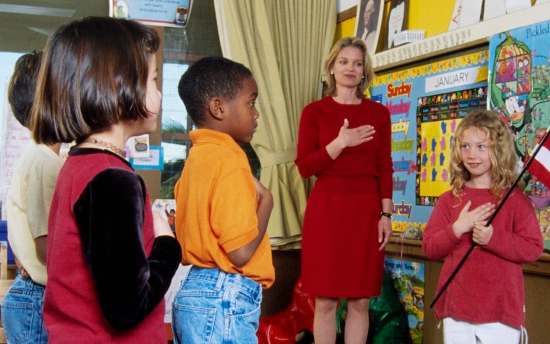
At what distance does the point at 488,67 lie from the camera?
3.58 meters

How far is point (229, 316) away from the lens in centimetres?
166

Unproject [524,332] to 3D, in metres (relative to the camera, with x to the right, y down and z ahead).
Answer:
(0.80, 0.52, 2.42)

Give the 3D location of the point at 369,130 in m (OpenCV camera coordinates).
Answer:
(0.42, -0.18, 3.43)

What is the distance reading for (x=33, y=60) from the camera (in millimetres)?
2077

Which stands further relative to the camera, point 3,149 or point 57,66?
point 3,149

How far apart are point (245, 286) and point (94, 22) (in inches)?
25.9

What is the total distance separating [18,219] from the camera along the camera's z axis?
79.1 inches

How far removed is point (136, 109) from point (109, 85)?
0.06 meters

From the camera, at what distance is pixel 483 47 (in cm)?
368

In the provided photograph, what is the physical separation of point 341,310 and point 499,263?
1.78m

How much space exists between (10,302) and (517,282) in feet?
5.04

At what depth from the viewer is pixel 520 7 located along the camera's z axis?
11.2 ft

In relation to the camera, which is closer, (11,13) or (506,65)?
(506,65)

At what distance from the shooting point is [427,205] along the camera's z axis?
406cm

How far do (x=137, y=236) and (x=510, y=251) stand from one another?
1527mm

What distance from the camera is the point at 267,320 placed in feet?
15.4

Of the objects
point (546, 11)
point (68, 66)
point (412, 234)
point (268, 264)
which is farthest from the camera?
point (412, 234)

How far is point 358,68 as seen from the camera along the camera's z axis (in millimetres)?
3518

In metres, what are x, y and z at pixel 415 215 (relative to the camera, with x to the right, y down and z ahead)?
(0.77, 0.24, 4.17)

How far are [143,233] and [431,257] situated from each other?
4.76 feet

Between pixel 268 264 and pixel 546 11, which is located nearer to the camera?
pixel 268 264

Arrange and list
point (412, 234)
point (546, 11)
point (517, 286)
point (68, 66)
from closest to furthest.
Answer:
point (68, 66) < point (517, 286) < point (546, 11) < point (412, 234)
